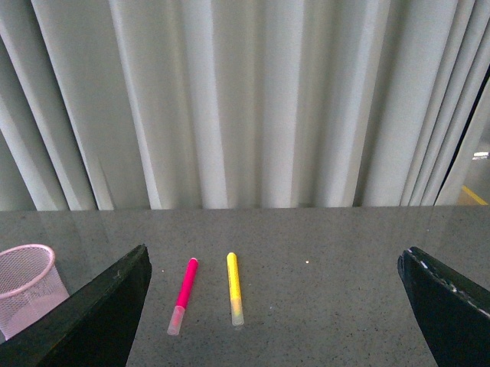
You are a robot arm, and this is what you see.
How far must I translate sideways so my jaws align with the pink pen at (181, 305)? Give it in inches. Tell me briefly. 3.9 in left, more or less.
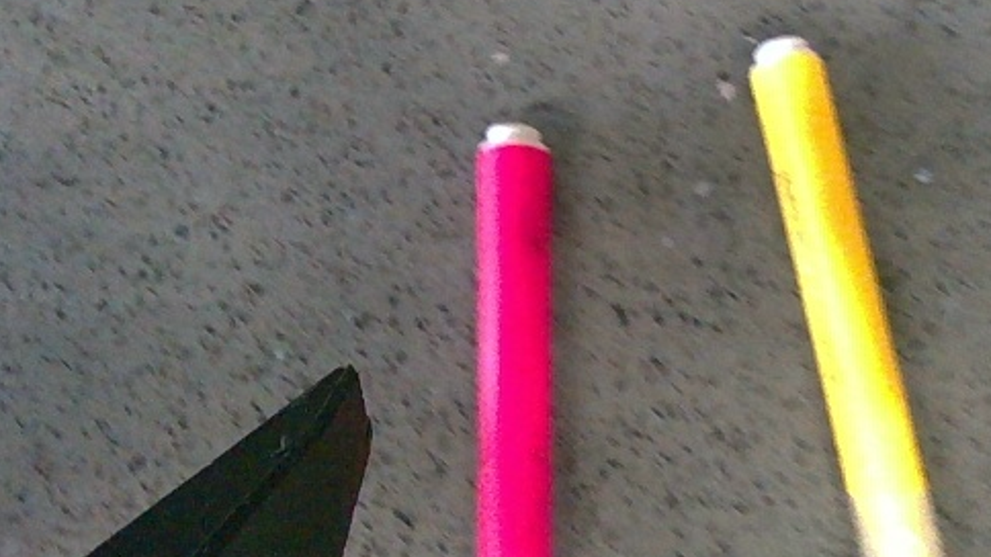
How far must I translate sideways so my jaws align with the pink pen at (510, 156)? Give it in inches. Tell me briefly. 1.3 in left, more or less.
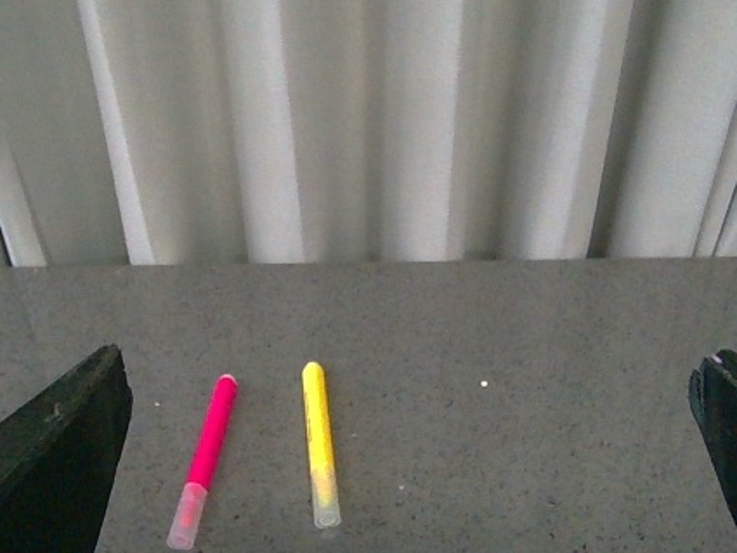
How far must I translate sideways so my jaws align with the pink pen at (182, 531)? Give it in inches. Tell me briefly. 4.1 in left, more or less.
